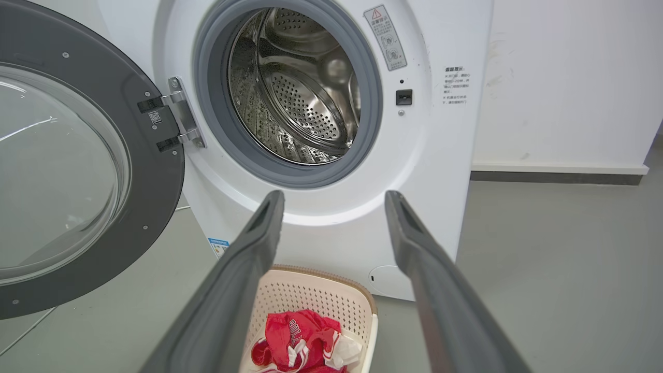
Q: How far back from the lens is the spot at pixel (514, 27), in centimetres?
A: roughly 72.4 cm
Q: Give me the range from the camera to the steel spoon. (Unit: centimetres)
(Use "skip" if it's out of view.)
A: skip
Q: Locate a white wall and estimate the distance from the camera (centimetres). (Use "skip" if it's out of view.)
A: (569, 78), 74.6 cm
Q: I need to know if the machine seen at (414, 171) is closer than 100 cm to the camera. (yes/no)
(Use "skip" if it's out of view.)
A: yes
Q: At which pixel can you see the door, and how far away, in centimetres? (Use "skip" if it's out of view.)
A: (61, 171), 37.4 cm
